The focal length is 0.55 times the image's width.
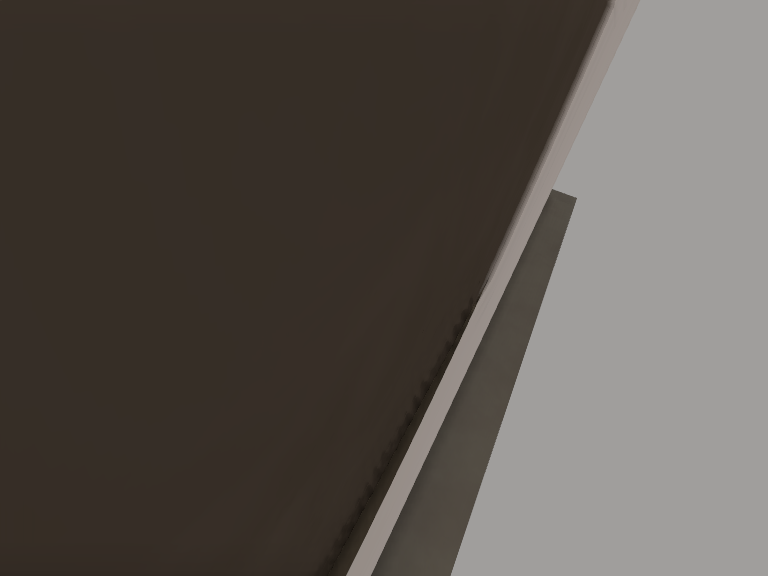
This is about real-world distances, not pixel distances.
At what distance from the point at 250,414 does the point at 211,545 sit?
10.8 cm

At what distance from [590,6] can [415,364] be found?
0.96m

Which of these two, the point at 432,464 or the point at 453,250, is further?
the point at 432,464

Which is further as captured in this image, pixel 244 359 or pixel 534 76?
pixel 534 76

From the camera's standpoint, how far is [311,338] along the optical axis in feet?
0.96

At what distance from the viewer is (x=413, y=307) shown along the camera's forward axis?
601 millimetres

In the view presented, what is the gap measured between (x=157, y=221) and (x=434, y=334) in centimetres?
90.5

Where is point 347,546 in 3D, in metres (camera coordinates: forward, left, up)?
(1.211, 0.101, -0.719)

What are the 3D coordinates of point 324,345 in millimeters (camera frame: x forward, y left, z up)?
(324, 44, -43)

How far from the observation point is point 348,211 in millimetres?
259

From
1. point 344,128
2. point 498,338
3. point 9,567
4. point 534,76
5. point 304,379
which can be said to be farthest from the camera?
point 498,338

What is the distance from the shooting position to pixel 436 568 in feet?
3.96

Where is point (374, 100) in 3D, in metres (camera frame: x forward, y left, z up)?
(0.228, 0.005, 0.098)

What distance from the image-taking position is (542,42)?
2.097 ft

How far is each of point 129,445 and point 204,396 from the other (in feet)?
0.13

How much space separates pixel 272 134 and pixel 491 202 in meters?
0.81

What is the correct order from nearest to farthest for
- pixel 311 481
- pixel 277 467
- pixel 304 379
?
pixel 304 379, pixel 277 467, pixel 311 481

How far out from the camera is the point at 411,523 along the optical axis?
50.69 inches

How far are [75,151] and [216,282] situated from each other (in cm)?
7.6

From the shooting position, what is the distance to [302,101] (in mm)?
172

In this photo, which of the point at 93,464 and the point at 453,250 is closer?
the point at 93,464

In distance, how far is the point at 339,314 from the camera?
0.33m

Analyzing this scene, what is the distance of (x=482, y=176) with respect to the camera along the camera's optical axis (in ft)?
2.17
